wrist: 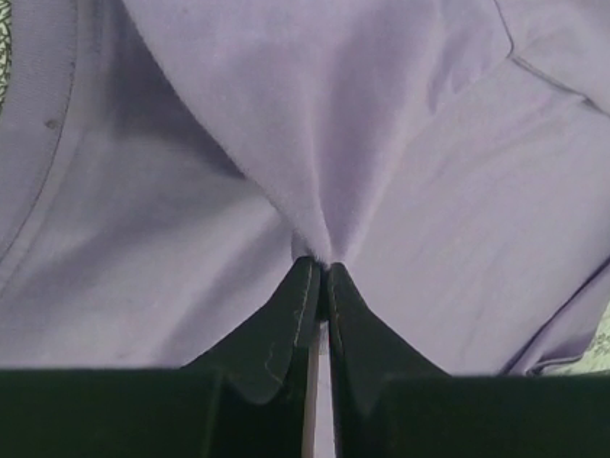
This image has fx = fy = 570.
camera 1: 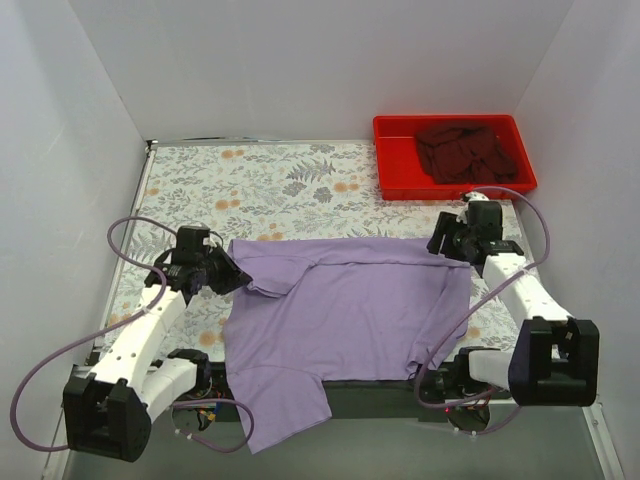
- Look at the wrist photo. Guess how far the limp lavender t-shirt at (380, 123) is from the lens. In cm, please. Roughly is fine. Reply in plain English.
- Measured from the camera, the limp lavender t-shirt at (380, 123) is 25 cm away.
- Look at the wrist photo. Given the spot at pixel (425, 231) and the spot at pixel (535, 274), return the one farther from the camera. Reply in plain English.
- Between the spot at pixel (425, 231) and the spot at pixel (535, 274), the more distant from the lens is the spot at pixel (535, 274).
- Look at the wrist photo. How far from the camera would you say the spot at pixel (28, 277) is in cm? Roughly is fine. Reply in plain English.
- Measured from the camera, the spot at pixel (28, 277) is 21 cm away.
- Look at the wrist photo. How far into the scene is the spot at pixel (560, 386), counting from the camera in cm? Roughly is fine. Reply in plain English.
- The distance between the lens and the spot at pixel (560, 386) is 3 cm.
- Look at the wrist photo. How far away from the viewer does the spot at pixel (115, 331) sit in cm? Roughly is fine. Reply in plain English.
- The distance between the lens and the spot at pixel (115, 331) is 23 cm.
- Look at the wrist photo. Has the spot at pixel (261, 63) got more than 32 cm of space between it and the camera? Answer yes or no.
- no
